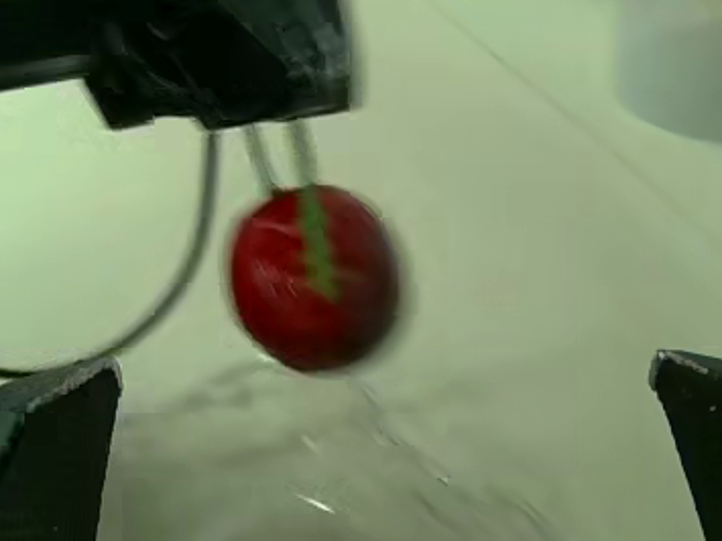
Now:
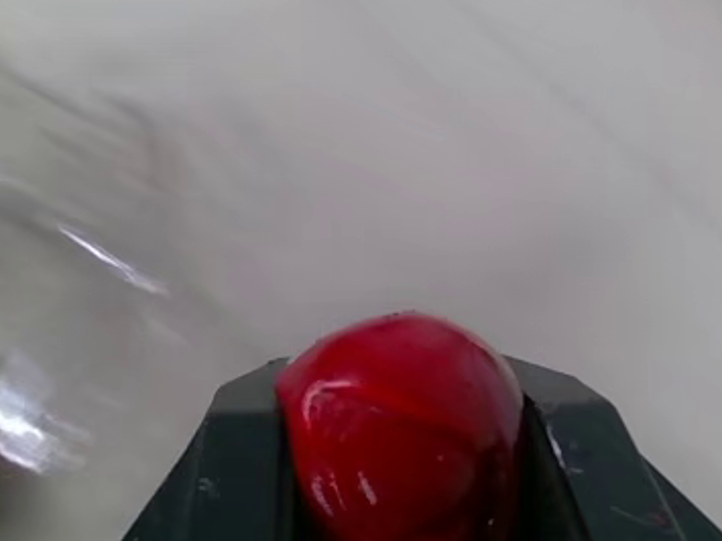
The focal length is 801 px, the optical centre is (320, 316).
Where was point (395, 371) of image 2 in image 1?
on the gripper
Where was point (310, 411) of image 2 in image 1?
on the gripper
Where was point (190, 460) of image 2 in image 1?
on the gripper
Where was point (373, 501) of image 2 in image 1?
moved
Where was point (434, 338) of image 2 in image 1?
on the gripper
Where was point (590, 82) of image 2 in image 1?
out of view
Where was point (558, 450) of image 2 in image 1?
on the gripper
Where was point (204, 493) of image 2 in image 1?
on the gripper
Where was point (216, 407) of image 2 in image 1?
on the gripper
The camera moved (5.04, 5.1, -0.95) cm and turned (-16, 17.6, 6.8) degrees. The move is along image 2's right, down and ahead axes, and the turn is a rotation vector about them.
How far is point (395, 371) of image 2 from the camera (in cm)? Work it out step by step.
In image 1: it moves with the camera, so can't triangulate
Estimated depth ≈ 7.3 cm
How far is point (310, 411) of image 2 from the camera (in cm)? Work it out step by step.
In image 1: it moves with the camera, so can't triangulate
Estimated depth ≈ 7.3 cm
